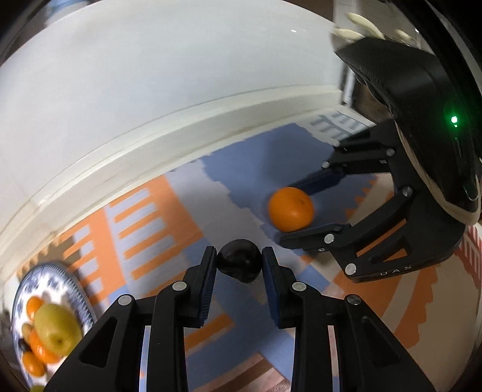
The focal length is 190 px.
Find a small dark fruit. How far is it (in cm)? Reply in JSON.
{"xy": [239, 263], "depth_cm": 11.3}
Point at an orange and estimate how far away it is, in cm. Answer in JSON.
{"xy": [290, 208], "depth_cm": 14.3}
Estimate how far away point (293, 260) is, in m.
0.14
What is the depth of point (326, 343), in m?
0.04
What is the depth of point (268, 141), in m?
0.26
